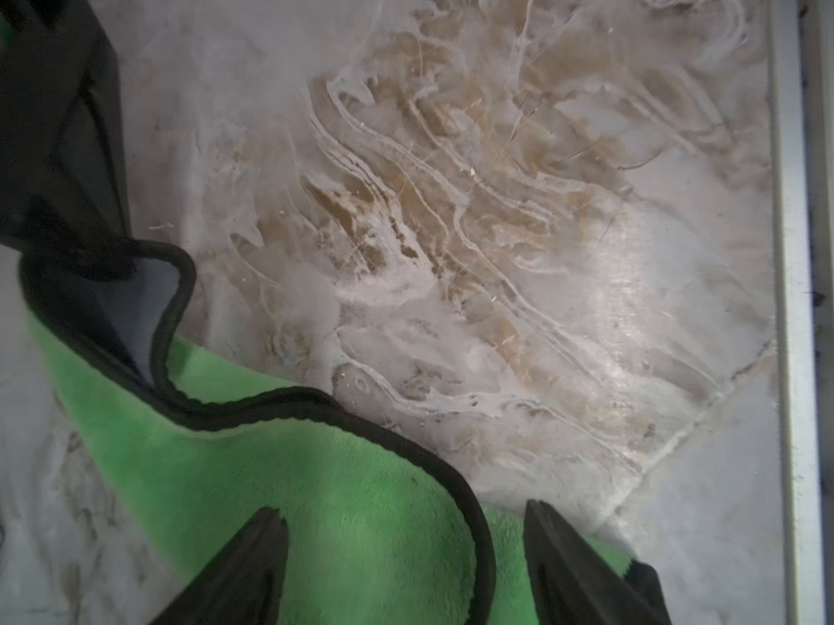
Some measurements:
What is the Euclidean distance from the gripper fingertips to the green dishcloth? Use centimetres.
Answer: 7.5
